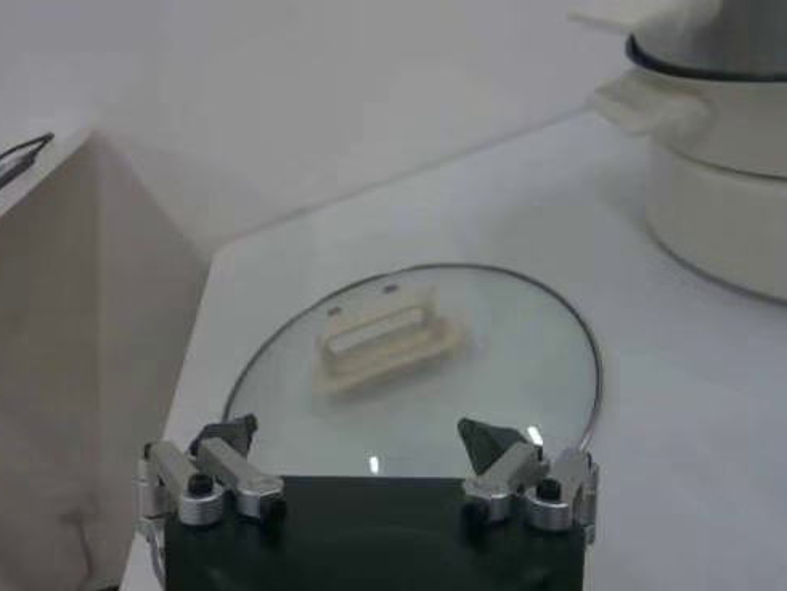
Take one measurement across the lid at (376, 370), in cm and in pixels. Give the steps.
True size: about 28.1 cm
Endpoints: (244, 370), (599, 370)
Size in pixels = 599 - 244 = 355 px
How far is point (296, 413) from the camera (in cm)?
40.4
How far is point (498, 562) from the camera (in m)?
0.13
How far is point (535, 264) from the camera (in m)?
0.45
